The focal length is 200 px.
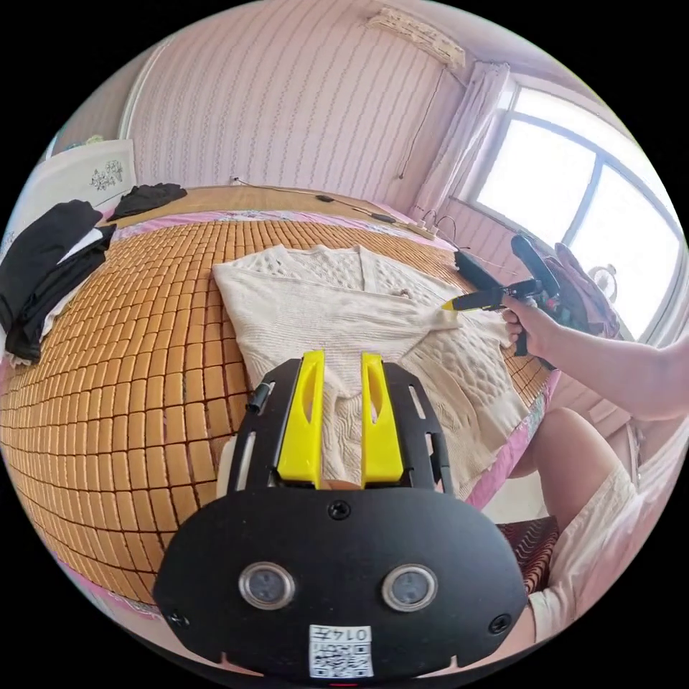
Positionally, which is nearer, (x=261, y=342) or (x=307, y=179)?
(x=261, y=342)

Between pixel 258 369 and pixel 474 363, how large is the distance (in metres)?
0.334

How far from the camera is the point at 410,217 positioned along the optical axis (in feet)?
5.297

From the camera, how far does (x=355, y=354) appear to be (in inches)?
9.88

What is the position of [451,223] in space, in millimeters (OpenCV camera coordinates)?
(931, -1152, 1465)

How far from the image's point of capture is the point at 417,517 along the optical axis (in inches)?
1.69

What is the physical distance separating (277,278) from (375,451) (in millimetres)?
327

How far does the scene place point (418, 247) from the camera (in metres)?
0.778

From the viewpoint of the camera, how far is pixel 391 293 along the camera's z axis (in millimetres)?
395

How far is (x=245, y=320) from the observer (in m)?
0.238

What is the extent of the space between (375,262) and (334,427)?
1.424ft

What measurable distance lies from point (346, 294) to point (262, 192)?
3.570 feet

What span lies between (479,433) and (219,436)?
298 millimetres

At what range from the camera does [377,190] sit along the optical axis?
4.729ft

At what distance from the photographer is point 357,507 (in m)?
0.046

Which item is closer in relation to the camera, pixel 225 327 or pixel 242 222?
pixel 225 327

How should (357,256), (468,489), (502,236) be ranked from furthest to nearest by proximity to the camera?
1. (502,236)
2. (357,256)
3. (468,489)

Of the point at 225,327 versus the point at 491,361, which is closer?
the point at 225,327

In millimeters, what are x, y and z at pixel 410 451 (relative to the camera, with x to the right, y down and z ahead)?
(23, 36, 67)

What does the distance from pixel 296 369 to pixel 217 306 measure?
233mm

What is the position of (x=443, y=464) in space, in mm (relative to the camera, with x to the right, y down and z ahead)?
(35, 41, 62)

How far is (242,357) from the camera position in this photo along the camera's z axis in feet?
0.696

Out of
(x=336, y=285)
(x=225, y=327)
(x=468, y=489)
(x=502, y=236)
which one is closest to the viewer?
(x=468, y=489)
